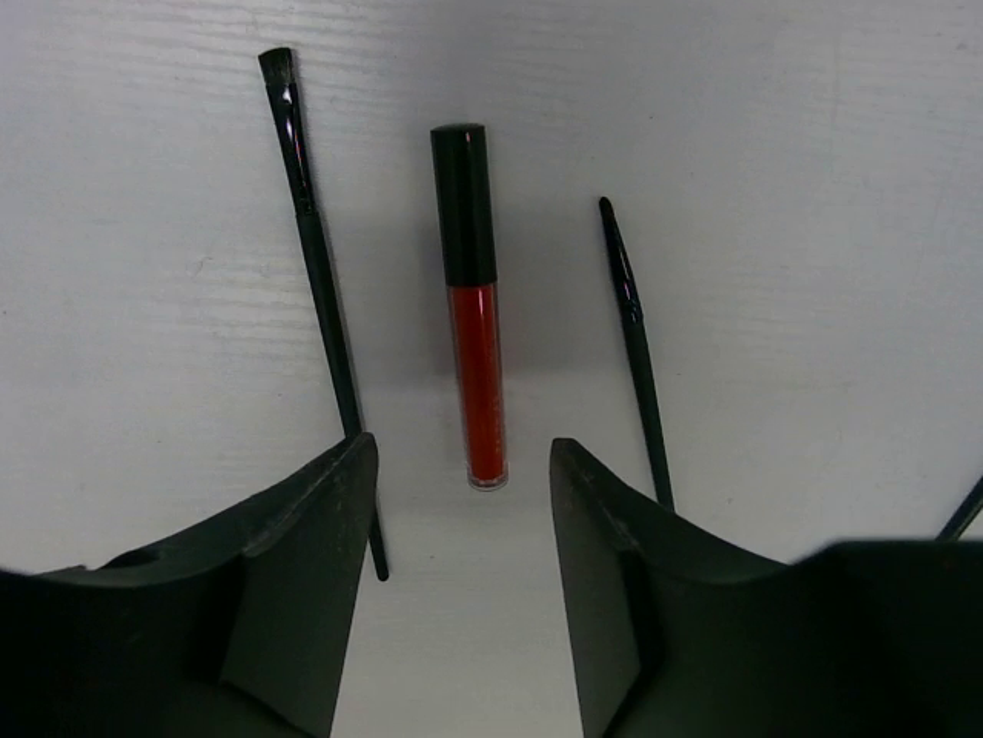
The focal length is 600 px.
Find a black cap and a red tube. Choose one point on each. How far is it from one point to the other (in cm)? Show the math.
Black cap: at (458, 145), depth ~ 13.8 cm
Red tube: at (472, 303), depth ~ 15.6 cm
Offset across the image ~ 3.5 cm
Depth offset = 15.6 - 13.8 = 1.8 cm
Total distance = sqrt(offset across the image**2 + depth offset**2) = sqrt(3.5**2 + 1.8**2) = 3.9 cm
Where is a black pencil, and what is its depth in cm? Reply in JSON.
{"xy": [622, 280], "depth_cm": 16.5}
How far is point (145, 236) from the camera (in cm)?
15.2
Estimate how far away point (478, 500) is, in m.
0.198
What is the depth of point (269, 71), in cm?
13.6
